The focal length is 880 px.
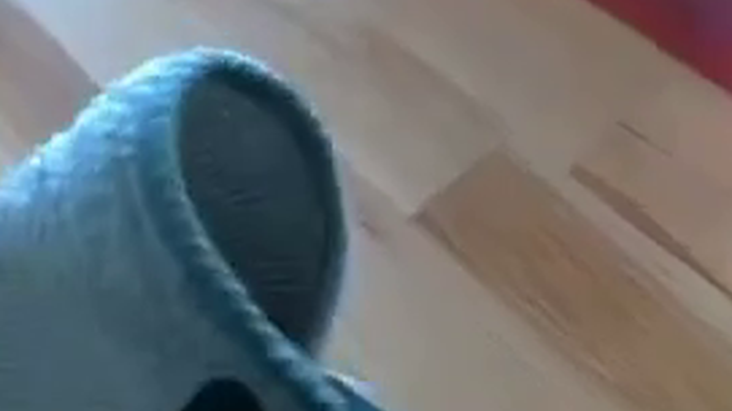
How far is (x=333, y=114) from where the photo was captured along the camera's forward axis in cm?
30.9

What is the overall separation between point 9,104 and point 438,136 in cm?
16.8

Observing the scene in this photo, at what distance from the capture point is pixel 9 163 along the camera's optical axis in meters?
0.32

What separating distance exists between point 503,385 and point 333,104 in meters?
0.11

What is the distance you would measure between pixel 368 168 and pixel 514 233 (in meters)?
0.05

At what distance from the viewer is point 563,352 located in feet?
0.84

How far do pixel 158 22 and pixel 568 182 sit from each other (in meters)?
0.17

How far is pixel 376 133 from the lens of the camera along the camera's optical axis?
303mm

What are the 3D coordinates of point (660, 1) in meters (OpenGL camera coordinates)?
(0.086, 0.061, -0.290)

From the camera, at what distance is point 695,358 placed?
0.25 metres

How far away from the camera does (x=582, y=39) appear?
31.2 centimetres

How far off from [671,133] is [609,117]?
18 mm

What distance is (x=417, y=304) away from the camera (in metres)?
0.27

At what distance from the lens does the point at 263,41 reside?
1.084 feet

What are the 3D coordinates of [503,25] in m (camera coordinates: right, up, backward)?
(0.045, 0.061, -0.319)

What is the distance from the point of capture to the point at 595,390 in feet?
0.82

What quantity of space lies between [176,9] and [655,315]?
20.6 centimetres

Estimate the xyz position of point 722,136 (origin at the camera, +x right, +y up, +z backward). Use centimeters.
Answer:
(10.3, 2.0, -28.7)
